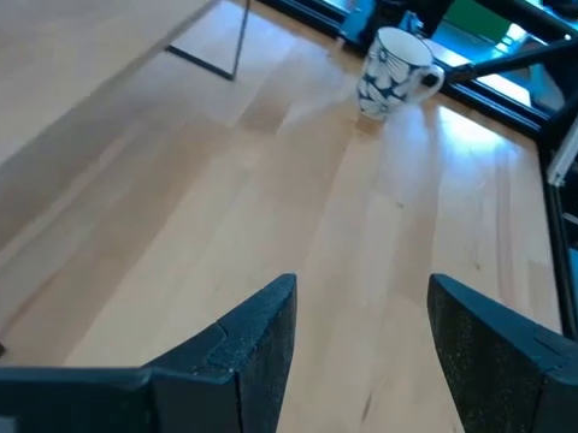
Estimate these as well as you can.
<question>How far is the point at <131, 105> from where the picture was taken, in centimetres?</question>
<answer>approximately 46.9 centimetres</answer>
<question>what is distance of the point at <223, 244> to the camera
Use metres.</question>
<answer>approximately 0.395 metres</answer>
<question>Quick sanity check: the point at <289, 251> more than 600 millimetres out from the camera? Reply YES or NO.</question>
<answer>NO</answer>
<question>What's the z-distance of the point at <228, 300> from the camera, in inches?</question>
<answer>approximately 14.3 inches</answer>
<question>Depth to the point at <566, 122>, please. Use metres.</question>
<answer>approximately 0.644 metres</answer>
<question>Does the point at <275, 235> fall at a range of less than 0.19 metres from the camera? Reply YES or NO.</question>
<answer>NO</answer>
